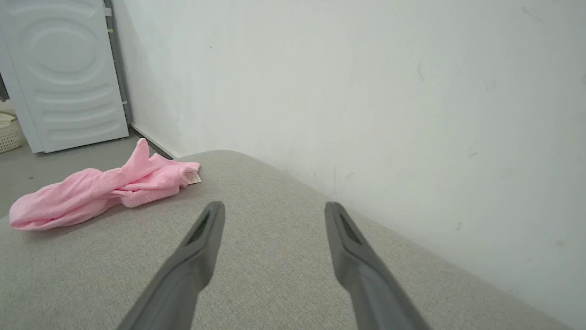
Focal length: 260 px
So how far away from us is the spot at x=74, y=39 in this picture? In cm, please. Number only.
=> 118.8
Please compute the straight-line distance between the spot at x=74, y=39 and the spot at x=252, y=84. In cm, please. Number only.
=> 109.9
Tell me if the spot at x=415, y=45 is nearer to the camera than 100 centimeters. (Y/N)
=> Y
Need depth of the spot at x=109, y=155 from the camera. In cm, please. Number only.
=> 137.6
Determine the distance from the spot at x=415, y=45 to the spot at x=533, y=328. In cm, please. Number only.
=> 41.2
Estimate the extra distance from the camera to the spot at x=51, y=81 compared with the spot at x=252, y=84. In cm, please. Number only.
=> 43.1
What's the range from the camera to the spot at x=115, y=269? In cm, please. Number only.
=> 28.4
How far off is the spot at x=533, y=328 from whoever took this picture? In cm, please. Number only.
=> 29.6
